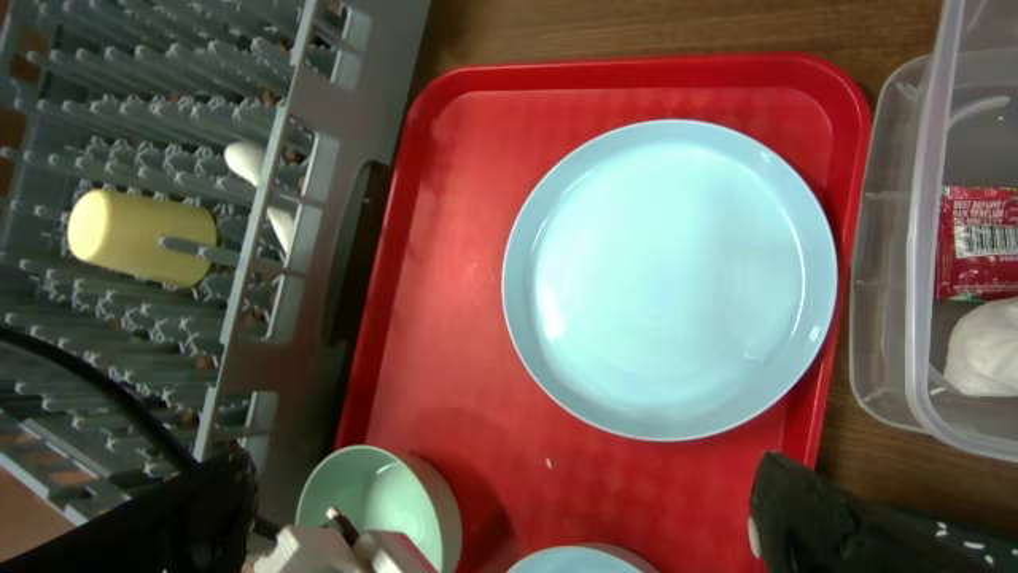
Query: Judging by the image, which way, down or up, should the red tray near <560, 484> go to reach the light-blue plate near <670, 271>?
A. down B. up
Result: B. up
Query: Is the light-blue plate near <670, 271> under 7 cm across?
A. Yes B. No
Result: B. No
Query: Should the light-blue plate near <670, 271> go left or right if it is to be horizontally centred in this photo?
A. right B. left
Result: B. left
